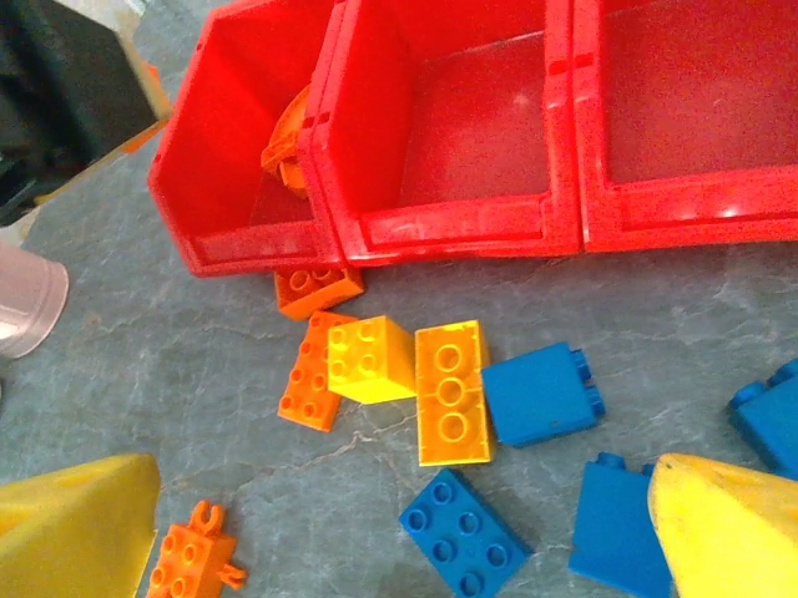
Suppose the orange brick at (308,404) is to be moved into the blue brick at (458,532)'s column of the photo. Is the needed shift toward the right? Format: JSON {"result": "yes"}
Viewed upside down, would the yellow brick at (369,361) look lower in the photo than the blue brick at (458,532)? Format: JSON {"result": "yes"}
Suppose someone mistakenly exchanged the positions of the orange brick at (308,404) and the blue brick at (458,532). Would the orange brick at (308,404) end up on the left or right of the blue brick at (458,532) from this camera's view? Format: JSON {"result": "right"}
